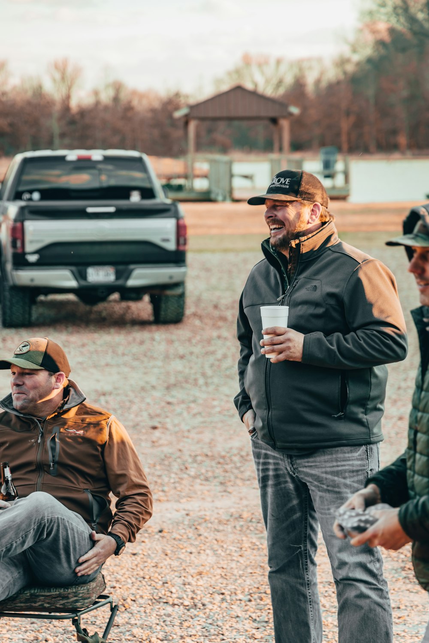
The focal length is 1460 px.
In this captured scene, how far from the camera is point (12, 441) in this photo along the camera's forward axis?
17.7ft

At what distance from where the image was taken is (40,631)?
605 cm

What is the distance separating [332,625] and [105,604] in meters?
1.29

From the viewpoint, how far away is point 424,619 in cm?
620

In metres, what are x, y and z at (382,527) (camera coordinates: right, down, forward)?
(0.40, 0.49, 3.50)

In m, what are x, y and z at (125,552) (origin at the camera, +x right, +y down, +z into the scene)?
(-0.46, 1.18, 7.48)

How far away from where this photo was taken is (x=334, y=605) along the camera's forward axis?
6422 millimetres

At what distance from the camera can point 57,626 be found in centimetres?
616

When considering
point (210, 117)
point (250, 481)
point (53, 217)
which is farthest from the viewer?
point (210, 117)

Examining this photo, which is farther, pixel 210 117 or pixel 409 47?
pixel 409 47

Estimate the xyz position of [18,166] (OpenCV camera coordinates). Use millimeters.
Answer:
(-2443, -1935, 18216)

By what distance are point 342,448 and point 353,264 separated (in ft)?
2.01

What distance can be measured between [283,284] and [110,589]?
7.24 feet

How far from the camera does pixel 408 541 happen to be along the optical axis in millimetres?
3547

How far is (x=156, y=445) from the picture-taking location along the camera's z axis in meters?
10.5

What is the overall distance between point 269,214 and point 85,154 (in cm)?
1330

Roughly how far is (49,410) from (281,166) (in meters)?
46.7

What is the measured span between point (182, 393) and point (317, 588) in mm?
8099

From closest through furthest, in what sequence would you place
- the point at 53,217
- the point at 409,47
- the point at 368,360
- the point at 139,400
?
the point at 368,360 < the point at 139,400 < the point at 53,217 < the point at 409,47

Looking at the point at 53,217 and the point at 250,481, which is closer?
the point at 250,481

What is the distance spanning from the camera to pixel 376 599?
4633mm

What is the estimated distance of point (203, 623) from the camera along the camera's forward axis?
6.10 metres

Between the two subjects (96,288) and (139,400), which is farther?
(96,288)
